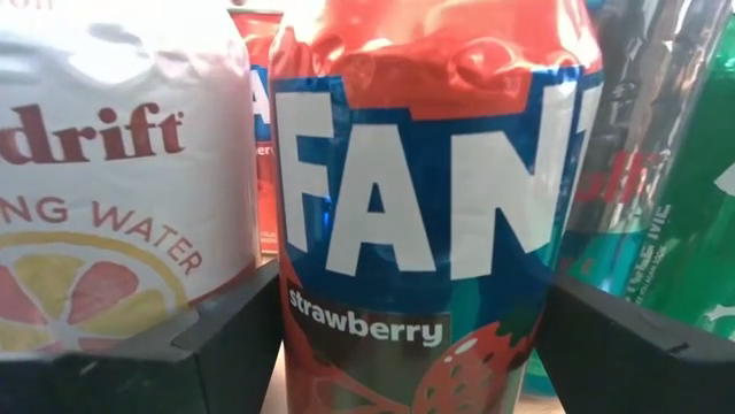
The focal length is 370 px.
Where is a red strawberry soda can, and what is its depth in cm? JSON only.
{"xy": [434, 92], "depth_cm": 5.5}
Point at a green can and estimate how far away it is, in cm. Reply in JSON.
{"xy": [682, 277], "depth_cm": 12.5}
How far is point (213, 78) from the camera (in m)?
0.06
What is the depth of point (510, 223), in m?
0.07
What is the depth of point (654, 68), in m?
0.09
